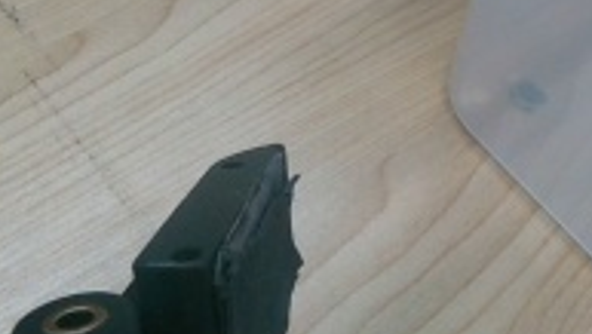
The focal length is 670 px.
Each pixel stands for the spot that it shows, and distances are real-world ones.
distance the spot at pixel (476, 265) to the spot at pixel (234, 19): 0.118 meters
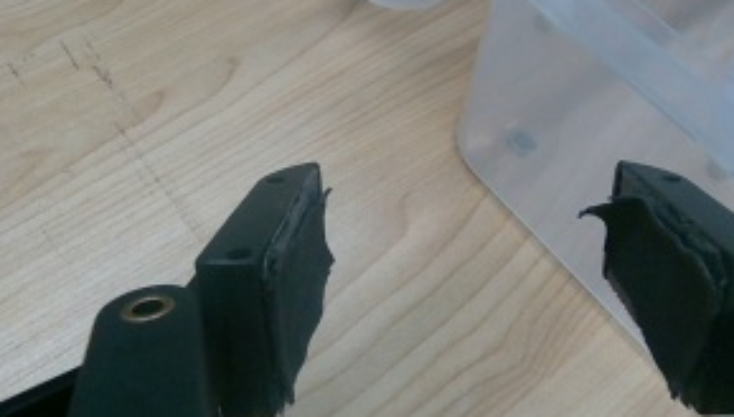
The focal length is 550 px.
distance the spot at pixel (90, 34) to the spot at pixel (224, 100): 0.067 meters
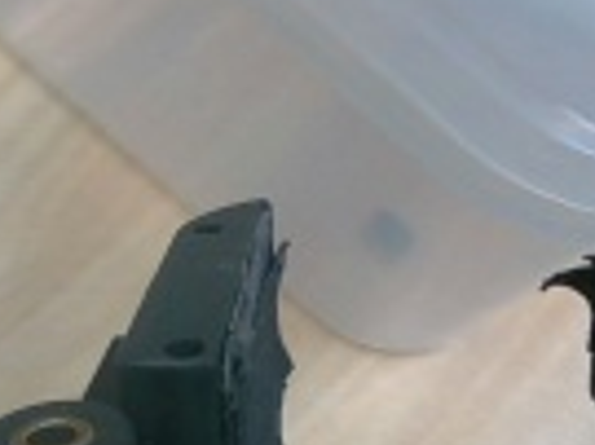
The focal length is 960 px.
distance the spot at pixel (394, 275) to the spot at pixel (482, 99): 0.062 meters
